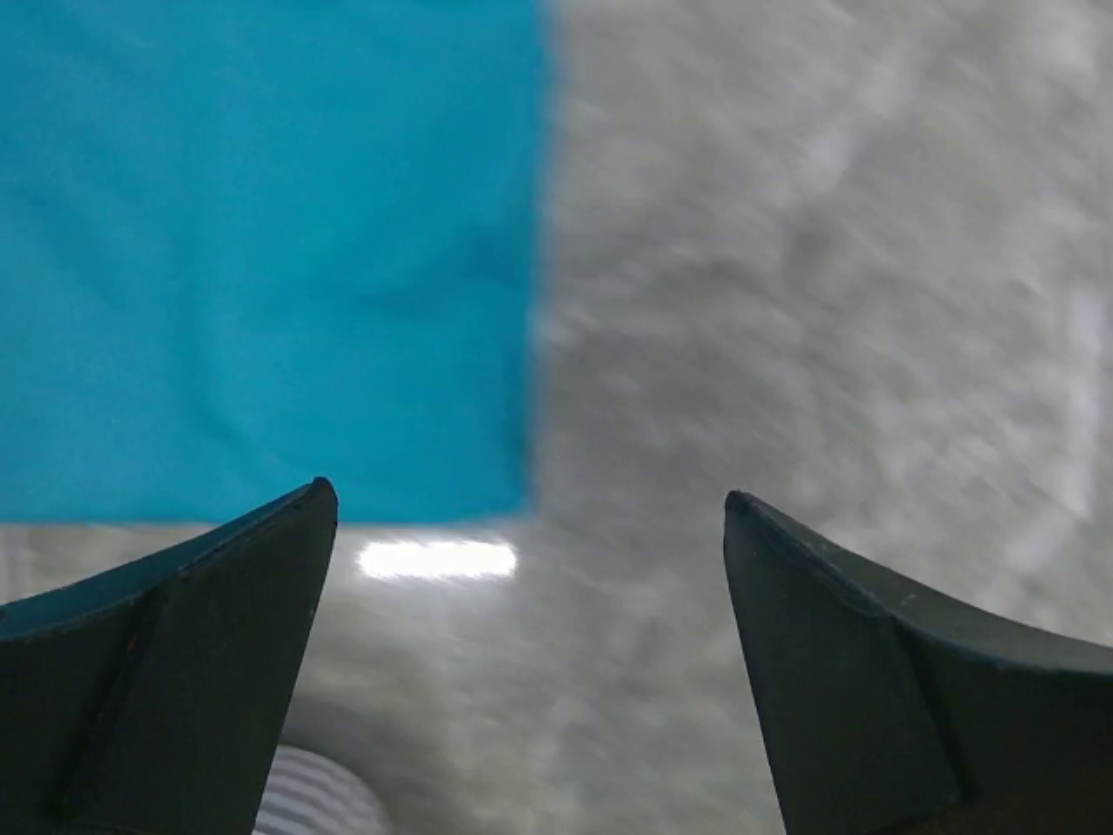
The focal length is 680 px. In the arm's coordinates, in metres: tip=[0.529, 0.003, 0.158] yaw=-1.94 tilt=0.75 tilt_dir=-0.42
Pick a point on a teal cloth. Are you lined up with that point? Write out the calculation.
Teal cloth: pixel (268, 200)
Going straight down, the gripper lands at: (525, 418)
Offset right in the image ≈ -0.104 m
Offset up in the image ≈ 0.088 m
Image right, in the arm's axes = (cos(yaw), sin(yaw)) = (cos(-1.94), sin(-1.94)) = (-0.361, -0.933)
Image up, in the arm's axes = (-sin(yaw), cos(yaw)) = (0.933, -0.361)
Move = offset right · image right + offset up · image up = -0.104 · (-0.361, -0.933) + 0.088 · (0.933, -0.361) = (0.120, 0.065) m
Target = tip + move = (0.529, 0.003) + (0.120, 0.065) = (0.649, 0.068) m
Distance to move = √(0.120² + 0.065²) = 0.136 m
Lined up (within 0.02 m)? 0.136 ≥ 0.02, so no
